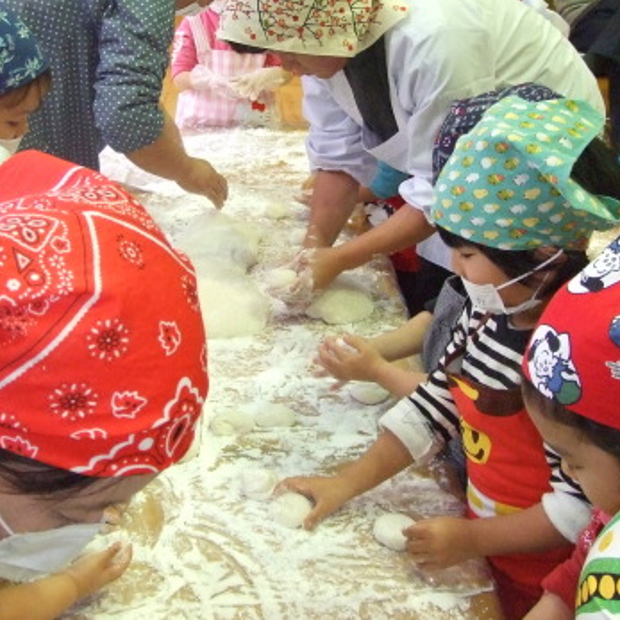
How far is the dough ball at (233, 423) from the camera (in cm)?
144.0
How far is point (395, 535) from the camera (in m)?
1.211
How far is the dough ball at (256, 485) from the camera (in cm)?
130.2
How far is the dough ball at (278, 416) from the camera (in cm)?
146.0
